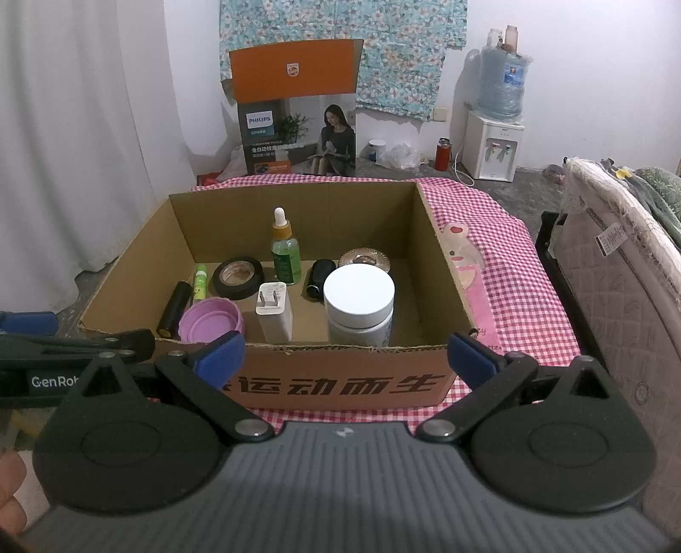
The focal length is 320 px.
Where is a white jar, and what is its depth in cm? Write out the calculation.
Location: (358, 292)
Endpoints: (324, 301), (393, 307)
Span in pixels = √((393 − 324)² + (307 − 301)²) = 69 px
Real span ≈ 4.7 cm
Depth = focal length × real span / span in pixels = 320 × 4.7 / 69 = 21.8 cm
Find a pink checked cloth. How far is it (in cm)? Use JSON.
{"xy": [530, 321], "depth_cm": 32.3}
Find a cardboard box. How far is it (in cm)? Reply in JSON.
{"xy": [209, 227], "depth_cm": 38.2}
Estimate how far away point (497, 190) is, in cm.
158.5
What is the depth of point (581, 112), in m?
1.474
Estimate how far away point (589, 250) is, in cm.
55.2
